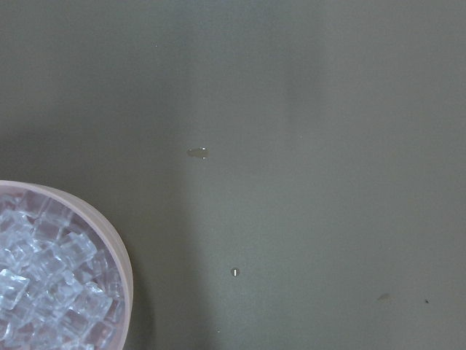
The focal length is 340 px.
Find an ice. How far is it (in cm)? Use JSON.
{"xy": [78, 249], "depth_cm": 30.9}
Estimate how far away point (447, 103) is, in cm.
35.8
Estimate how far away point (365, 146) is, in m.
0.361
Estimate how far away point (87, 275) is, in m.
0.312
